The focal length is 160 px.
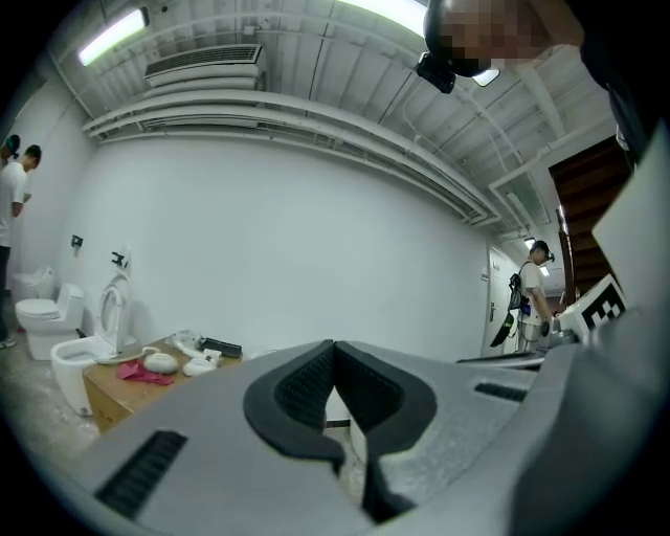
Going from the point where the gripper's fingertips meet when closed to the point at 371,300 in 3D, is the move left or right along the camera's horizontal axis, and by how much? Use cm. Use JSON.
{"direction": "right", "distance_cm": 31.7}

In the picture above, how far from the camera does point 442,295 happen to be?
161.0 cm

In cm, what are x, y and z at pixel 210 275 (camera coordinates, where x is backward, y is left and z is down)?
(-101.0, 92.2, 7.3)

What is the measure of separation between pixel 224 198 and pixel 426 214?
7.141ft

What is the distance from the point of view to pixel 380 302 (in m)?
1.36

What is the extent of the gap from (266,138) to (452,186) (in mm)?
2059

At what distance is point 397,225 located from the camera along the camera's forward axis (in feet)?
5.15

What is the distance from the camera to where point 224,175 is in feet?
3.77

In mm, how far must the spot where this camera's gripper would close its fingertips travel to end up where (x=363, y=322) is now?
1277

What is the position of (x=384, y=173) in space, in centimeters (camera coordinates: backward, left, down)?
(-166.6, -60.2, -110.3)

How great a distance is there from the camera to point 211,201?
3.573ft

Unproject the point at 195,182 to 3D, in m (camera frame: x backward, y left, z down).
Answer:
(-1.058, 1.259, -0.760)

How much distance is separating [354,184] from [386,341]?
156.1 centimetres

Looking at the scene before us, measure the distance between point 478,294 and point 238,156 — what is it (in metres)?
3.52

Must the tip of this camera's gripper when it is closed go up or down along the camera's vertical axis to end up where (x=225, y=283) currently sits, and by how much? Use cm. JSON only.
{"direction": "down", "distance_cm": 7.4}

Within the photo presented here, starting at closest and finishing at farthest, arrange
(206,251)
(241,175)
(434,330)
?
1. (206,251)
2. (241,175)
3. (434,330)

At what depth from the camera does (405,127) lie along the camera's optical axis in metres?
1.25

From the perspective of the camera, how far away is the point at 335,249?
1.32 m

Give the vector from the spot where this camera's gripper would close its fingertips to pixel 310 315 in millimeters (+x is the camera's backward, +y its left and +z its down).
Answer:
(-1063, 188, 328)

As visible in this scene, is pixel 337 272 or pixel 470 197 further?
pixel 470 197

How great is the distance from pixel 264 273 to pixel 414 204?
1786 mm

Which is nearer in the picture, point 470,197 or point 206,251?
point 206,251

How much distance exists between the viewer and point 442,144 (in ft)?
4.31

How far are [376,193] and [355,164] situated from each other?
40.3 centimetres

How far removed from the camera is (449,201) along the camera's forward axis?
1659 millimetres

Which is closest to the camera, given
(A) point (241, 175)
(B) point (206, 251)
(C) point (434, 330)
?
(B) point (206, 251)

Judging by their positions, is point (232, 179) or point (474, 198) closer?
point (232, 179)
